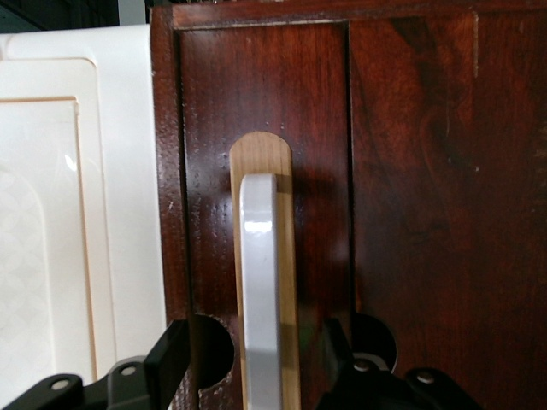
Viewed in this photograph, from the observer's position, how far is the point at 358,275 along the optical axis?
15.9cm

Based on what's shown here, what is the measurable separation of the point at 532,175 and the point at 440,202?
4.2 cm

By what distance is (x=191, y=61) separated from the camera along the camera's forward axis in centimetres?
15.6

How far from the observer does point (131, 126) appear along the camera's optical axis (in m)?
0.16

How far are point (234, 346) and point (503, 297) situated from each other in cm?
13.3

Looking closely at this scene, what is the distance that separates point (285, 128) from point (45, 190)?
0.13 metres

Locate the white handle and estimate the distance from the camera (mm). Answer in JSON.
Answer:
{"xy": [258, 291], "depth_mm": 131}

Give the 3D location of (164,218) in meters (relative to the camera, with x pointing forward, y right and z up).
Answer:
(0.164, -0.055, -0.004)

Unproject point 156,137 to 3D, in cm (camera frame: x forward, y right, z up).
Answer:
(16.1, -5.8, 3.5)

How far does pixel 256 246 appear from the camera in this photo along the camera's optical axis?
0.426 feet

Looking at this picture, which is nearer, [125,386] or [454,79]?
[125,386]

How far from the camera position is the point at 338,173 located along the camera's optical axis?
15.6cm

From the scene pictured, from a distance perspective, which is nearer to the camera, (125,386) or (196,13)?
(125,386)

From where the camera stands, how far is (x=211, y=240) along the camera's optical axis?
0.16 m

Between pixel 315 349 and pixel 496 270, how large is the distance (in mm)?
94

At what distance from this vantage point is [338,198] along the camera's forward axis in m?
0.16

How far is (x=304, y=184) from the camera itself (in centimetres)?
15.7
